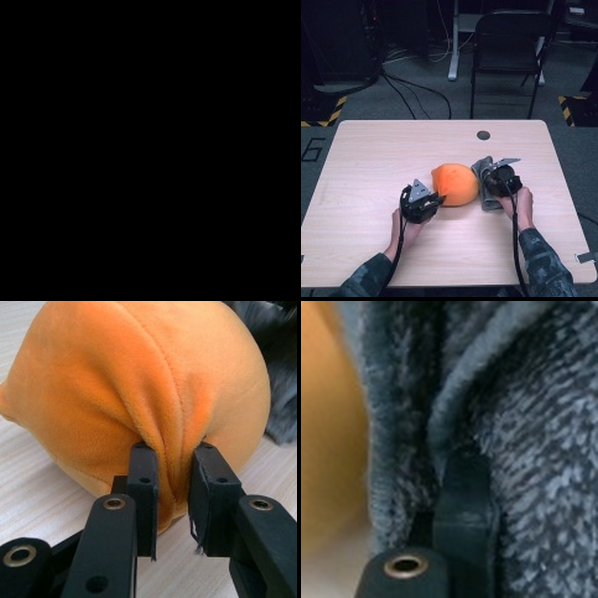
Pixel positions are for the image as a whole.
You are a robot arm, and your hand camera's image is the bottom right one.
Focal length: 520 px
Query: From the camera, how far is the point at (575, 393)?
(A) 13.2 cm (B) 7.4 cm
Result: (B)
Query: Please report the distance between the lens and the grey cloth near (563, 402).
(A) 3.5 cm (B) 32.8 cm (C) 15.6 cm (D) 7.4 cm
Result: (D)
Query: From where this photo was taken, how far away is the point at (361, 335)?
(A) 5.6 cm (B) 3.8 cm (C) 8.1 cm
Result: (C)
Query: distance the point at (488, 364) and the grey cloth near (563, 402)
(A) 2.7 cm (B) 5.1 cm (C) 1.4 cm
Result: (C)
